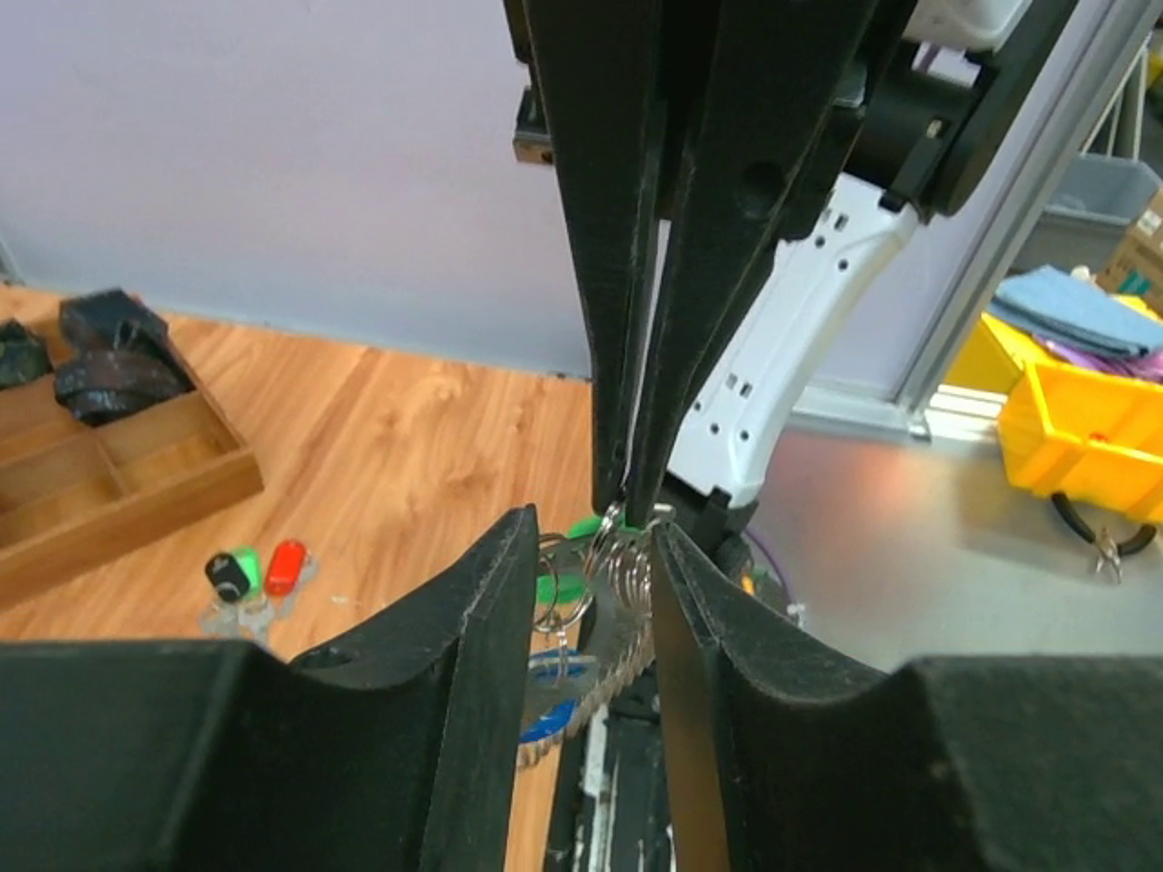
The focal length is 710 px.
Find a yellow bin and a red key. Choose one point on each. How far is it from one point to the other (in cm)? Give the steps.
Yellow bin: pixel (1096, 449), depth ≈ 62.4 cm
Red key: pixel (288, 562), depth ≈ 53.1 cm
Offset across the image ≈ 68.2 cm
Depth offset = 62.4 - 53.1 = 9.3 cm
Total distance = sqrt(offset across the image^2 + depth offset^2) = sqrt(68.2^2 + 9.3^2) = 68.8 cm
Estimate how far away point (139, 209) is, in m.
0.72
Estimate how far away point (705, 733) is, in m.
0.07
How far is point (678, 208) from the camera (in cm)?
12.4
